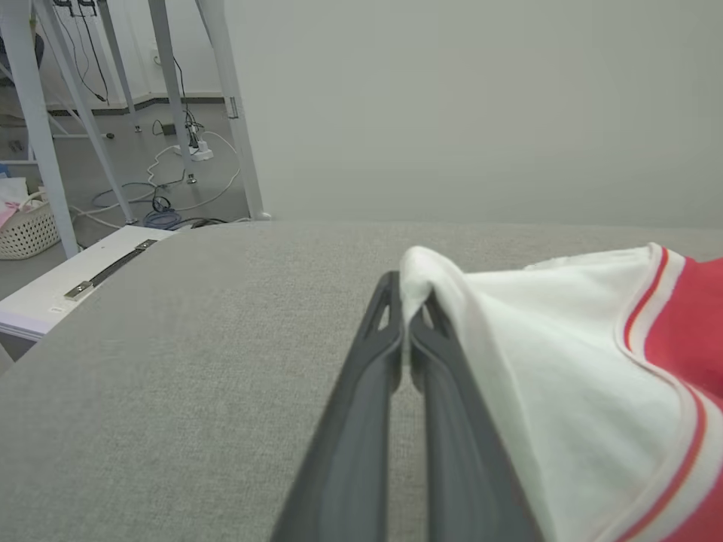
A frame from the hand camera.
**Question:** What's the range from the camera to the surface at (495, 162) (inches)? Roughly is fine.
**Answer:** 24 in

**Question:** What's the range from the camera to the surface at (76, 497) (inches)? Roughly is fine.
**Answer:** 8 in

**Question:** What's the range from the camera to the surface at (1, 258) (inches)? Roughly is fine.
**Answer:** 44 in

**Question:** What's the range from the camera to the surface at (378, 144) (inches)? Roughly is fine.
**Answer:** 25 in

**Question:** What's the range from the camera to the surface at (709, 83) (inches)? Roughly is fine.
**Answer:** 20 in

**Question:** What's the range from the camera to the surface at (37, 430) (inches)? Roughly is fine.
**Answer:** 10 in

